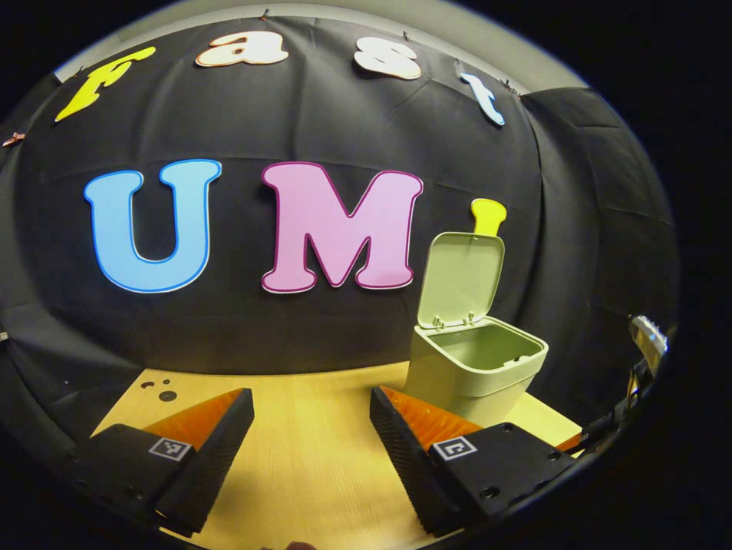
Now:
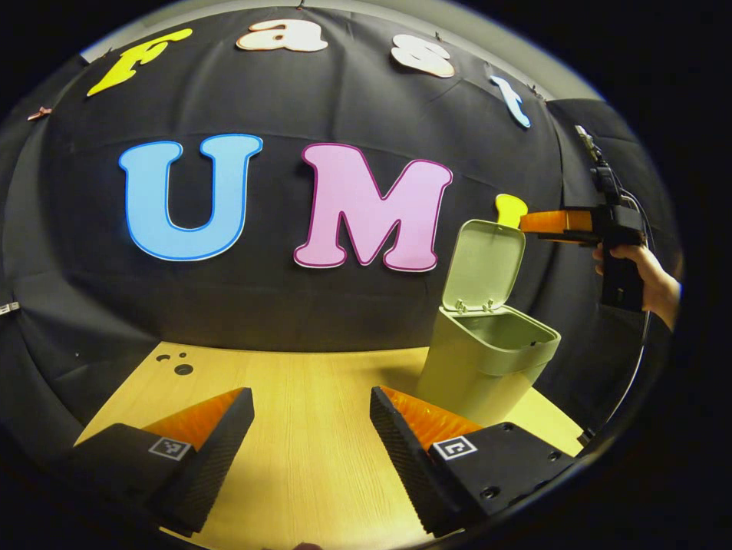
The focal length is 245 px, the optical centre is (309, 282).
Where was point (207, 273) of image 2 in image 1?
[178, 303]
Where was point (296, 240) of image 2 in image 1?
[263, 265]
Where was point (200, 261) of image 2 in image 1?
[170, 292]
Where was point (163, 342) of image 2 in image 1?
[146, 369]
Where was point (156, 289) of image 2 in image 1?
[133, 320]
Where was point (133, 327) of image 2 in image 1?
[115, 356]
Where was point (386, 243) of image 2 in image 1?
[357, 263]
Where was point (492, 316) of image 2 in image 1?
[474, 328]
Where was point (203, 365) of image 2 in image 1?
[187, 391]
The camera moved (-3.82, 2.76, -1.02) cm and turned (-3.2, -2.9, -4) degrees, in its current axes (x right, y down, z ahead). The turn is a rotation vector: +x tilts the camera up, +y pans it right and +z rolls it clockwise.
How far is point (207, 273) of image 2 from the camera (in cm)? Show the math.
In image 1: (178, 303)
Lens distortion: too large to triangulate
Estimated depth ≈ 50.8 cm
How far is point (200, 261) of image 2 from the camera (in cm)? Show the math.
In image 1: (170, 292)
Lens distortion: too large to triangulate
Estimated depth ≈ 49.4 cm
